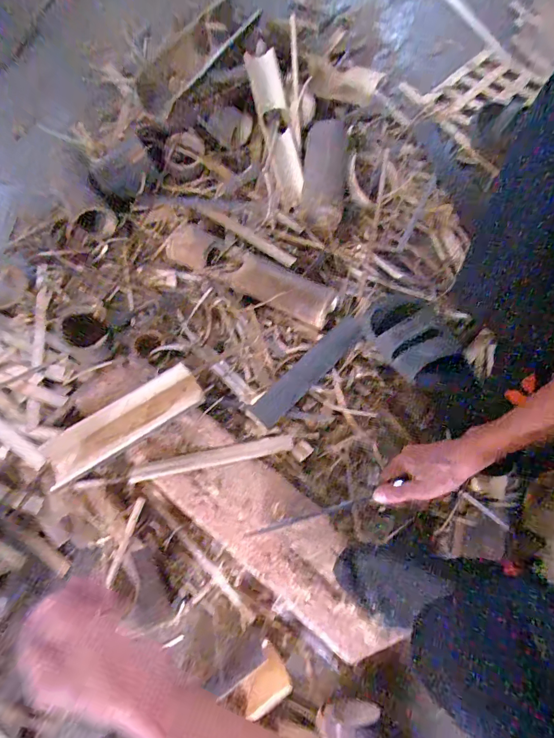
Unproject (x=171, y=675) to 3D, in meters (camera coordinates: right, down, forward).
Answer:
(-0.085, 0.247, 0.308)

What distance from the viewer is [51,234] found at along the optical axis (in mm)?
700

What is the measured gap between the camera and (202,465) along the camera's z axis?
540 mm

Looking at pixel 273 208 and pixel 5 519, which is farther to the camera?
pixel 273 208

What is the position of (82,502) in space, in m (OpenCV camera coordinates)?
(-0.278, 0.192, 0.549)

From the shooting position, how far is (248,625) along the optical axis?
506mm

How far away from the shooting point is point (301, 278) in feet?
2.16

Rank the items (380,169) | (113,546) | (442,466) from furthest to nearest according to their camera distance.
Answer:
1. (380,169)
2. (113,546)
3. (442,466)

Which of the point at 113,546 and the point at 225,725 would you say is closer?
the point at 225,725

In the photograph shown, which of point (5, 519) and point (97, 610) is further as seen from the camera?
point (5, 519)

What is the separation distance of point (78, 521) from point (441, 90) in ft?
3.35

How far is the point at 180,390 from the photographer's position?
56.3 cm

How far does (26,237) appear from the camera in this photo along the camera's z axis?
0.71 m

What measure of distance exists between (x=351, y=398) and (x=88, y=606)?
1.358 feet

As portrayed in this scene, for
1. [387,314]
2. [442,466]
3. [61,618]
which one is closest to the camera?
[61,618]

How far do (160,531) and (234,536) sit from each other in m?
0.11

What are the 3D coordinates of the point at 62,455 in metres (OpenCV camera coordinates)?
(-0.310, 0.125, 0.553)

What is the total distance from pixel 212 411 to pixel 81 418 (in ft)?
0.64

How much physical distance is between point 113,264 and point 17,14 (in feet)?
1.38

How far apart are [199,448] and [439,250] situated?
0.54 meters

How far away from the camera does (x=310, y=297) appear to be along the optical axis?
651mm

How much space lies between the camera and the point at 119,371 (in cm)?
59.6

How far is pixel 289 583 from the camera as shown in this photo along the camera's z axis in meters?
0.49
